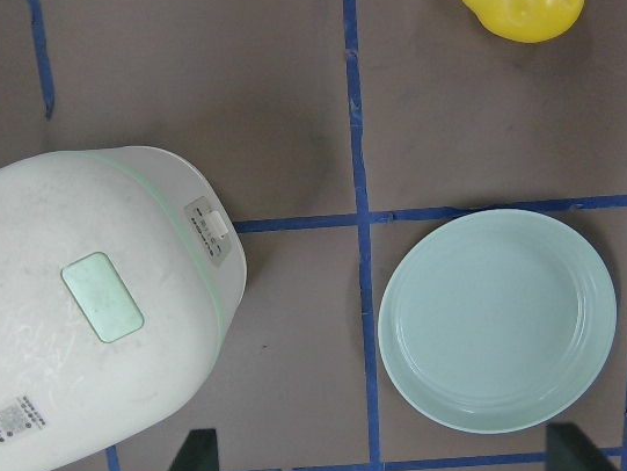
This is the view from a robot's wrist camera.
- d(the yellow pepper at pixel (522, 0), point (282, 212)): 24.3 centimeters.
